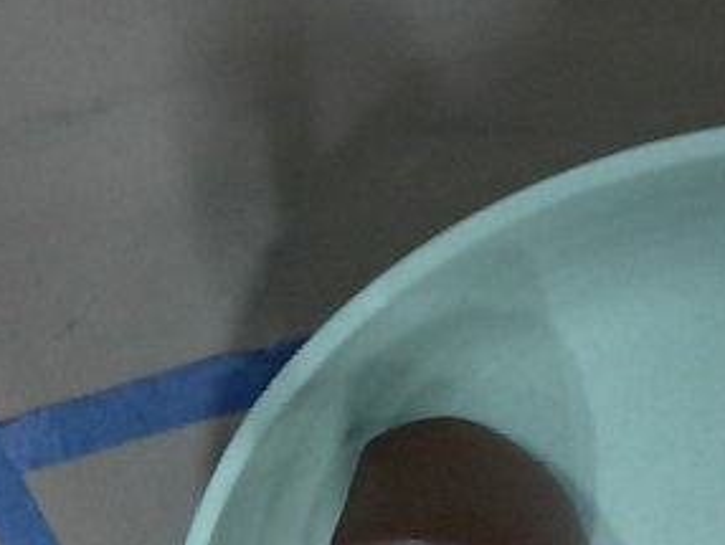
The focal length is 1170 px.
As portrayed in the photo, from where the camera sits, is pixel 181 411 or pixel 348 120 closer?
pixel 348 120

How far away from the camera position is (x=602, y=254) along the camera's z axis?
0.17 metres

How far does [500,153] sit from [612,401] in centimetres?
4.4

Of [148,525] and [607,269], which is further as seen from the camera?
[148,525]

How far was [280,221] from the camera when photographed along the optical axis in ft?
0.60

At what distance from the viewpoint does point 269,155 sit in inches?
7.03

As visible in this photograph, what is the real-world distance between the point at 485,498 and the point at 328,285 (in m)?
0.04

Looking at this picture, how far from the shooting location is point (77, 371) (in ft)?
0.65

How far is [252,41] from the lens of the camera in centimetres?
17.1

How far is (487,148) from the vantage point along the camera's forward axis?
174 mm

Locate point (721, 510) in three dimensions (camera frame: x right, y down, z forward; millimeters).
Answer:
(59, 40, 192)

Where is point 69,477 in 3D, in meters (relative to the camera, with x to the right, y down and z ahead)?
(-0.048, 0.034, 0.208)

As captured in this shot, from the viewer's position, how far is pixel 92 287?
0.629ft

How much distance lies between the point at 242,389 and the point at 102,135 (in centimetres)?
4.7

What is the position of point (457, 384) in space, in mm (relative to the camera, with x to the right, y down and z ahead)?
(15, 17, 185)

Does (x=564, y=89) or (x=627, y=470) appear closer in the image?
(x=564, y=89)

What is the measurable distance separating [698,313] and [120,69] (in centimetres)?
9.4

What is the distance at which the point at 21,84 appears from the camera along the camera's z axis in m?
0.18

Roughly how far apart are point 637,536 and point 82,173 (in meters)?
0.11

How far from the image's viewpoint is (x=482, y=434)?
0.18m

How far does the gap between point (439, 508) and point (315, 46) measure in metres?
0.07
